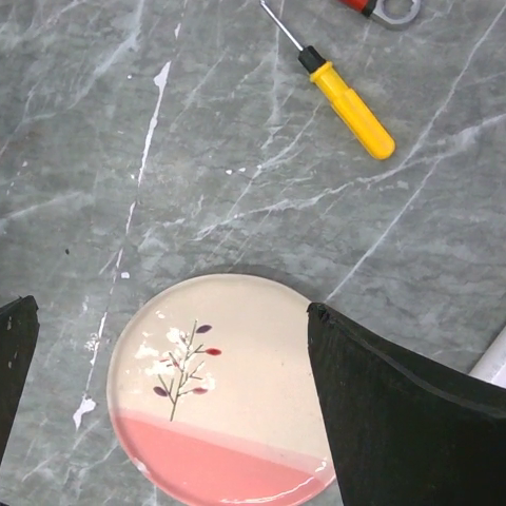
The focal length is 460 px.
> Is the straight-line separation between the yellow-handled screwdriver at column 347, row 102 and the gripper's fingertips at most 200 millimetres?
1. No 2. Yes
1
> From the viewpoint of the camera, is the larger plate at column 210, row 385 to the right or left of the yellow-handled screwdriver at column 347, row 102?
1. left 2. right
1
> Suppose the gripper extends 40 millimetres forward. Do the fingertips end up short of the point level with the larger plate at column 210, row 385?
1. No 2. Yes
2
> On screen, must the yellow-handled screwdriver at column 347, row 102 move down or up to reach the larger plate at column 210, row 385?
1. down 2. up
1
